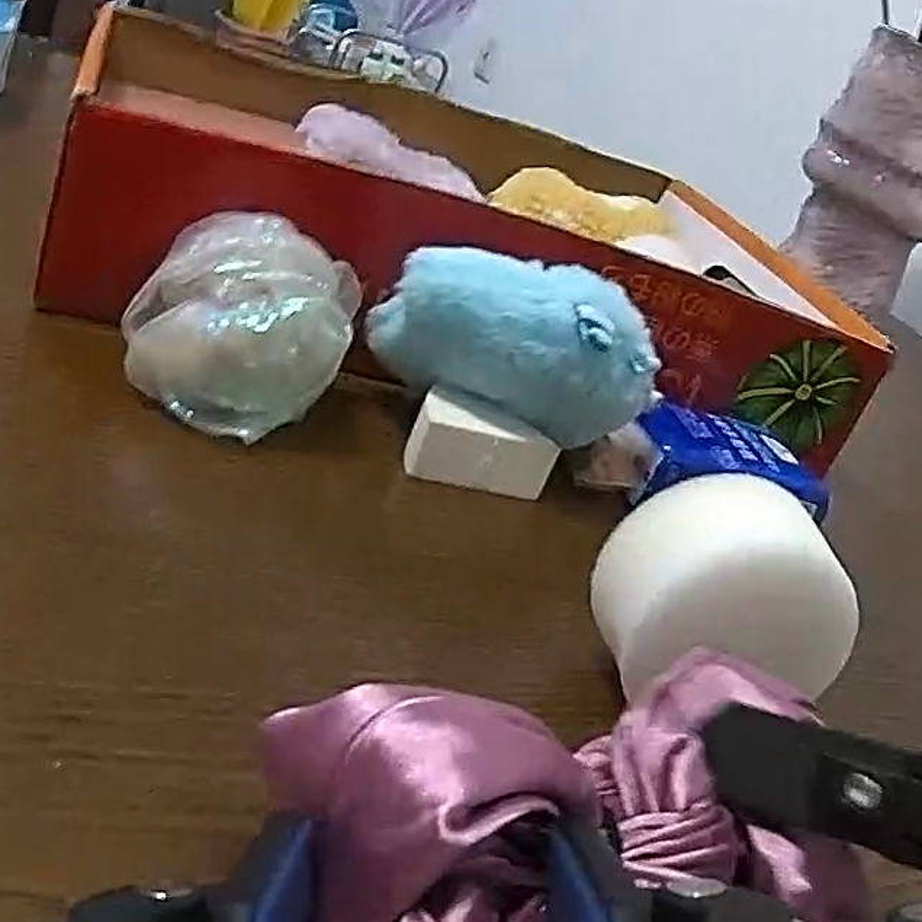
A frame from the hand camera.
- pixel of the fuzzy blue plush: 527,339
